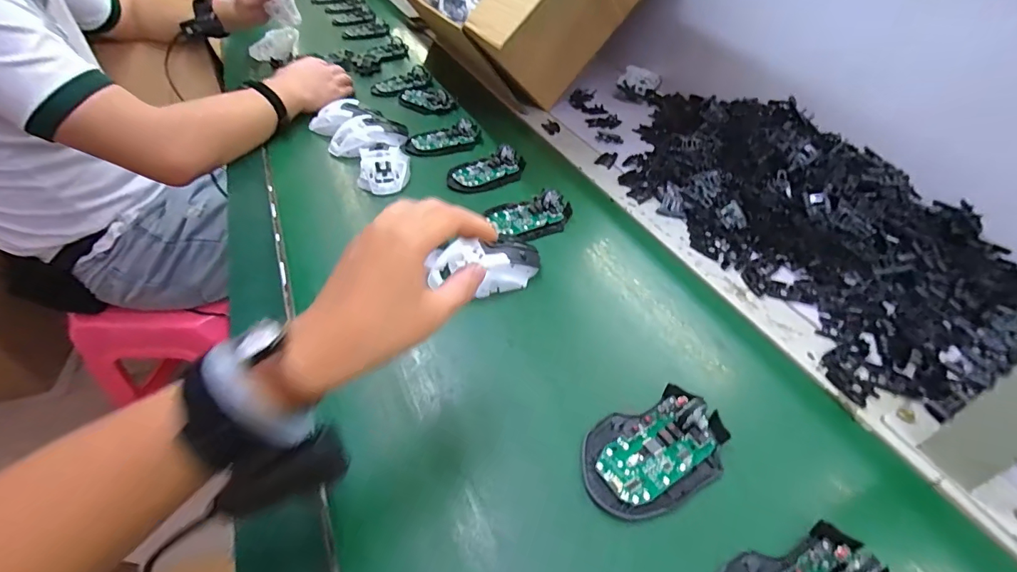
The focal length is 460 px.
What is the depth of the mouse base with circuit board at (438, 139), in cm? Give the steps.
Opposite edges: (408, 153), (479, 126)
Real size ≈ 11.2 cm
Size in pixels = √((479 − 408)² + (153 − 126)²) = 76 px
Depth = focal length × real size ÷ size in pixels = 460 × 11.2 ÷ 76 = 67.8 cm
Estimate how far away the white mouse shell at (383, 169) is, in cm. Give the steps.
Opposite edges: (383, 143), (383, 196)
Real size ≈ 6.8 cm
Size in pixels = 196 − 143 = 53 px
Depth = focal length × real size ÷ size in pixels = 460 × 6.8 ÷ 53 = 59.0 cm
